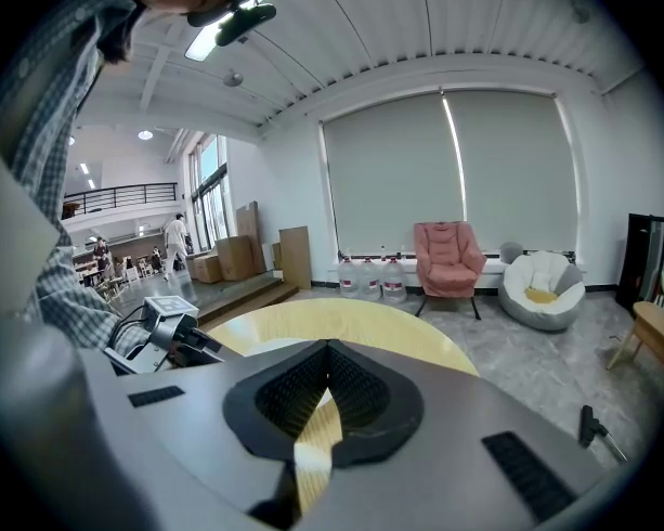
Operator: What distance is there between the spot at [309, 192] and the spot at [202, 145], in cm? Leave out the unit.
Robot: 556.5
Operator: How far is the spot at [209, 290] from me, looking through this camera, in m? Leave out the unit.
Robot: 2.100
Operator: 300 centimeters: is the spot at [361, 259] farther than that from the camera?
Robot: no
